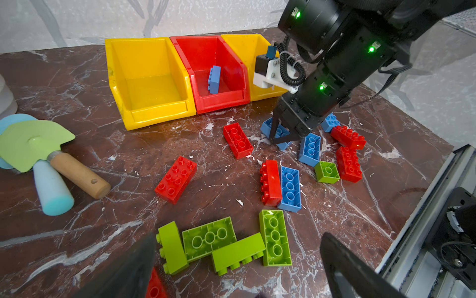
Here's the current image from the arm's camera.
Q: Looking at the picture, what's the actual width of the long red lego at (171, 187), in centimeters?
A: 3.4
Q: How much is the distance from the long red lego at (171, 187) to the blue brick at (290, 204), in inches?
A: 7.2
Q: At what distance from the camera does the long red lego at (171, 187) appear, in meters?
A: 0.242
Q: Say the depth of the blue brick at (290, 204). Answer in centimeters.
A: 26.6
